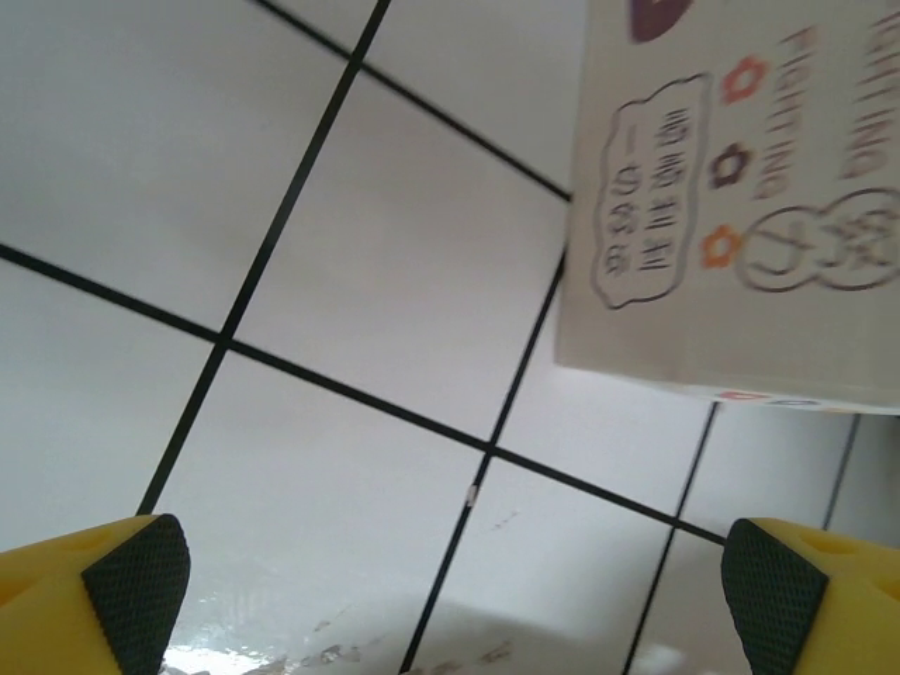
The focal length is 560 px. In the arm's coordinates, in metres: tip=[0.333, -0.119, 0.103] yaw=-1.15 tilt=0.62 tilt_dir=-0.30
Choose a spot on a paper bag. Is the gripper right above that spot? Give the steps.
Paper bag: at (733, 259)
Where the gripper would land: (327, 443)
Error right in the image ≈ 0.092 m
Error up in the image ≈ 0.055 m
Image right, in the arm's axes = (cos(yaw), sin(yaw)) = (cos(-1.15), sin(-1.15)) = (0.408, -0.913)
Image up, in the arm's axes = (-sin(yaw), cos(yaw)) = (0.913, 0.408)
Move = error right × image right + error up × image up = 0.092 × (0.408, -0.913) + 0.055 × (0.913, 0.408) = (0.088, -0.062) m
New position = tip + move = (0.333, -0.119) + (0.088, -0.062) = (0.421, -0.181) m
Length of the move = √(0.088² + (-0.062)²) = 0.108 m
Lined up (within 0.02 m)? 0.108 ≥ 0.02, so no
